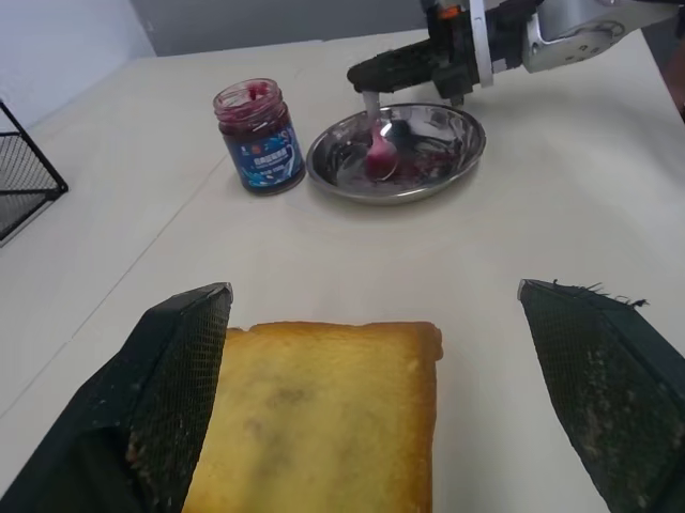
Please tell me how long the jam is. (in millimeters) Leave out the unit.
89
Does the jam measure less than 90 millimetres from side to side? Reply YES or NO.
YES
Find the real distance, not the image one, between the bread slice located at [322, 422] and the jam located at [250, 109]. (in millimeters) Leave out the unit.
226
